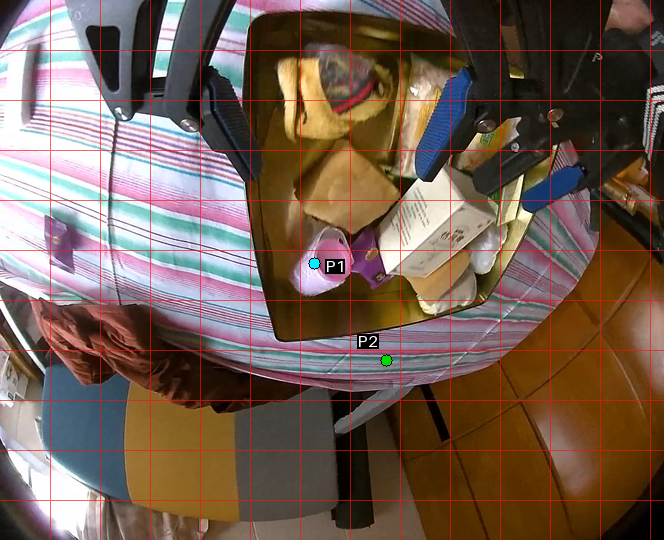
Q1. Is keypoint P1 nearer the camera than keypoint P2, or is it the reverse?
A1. keypoint P1

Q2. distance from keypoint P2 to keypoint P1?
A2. 13.4 in

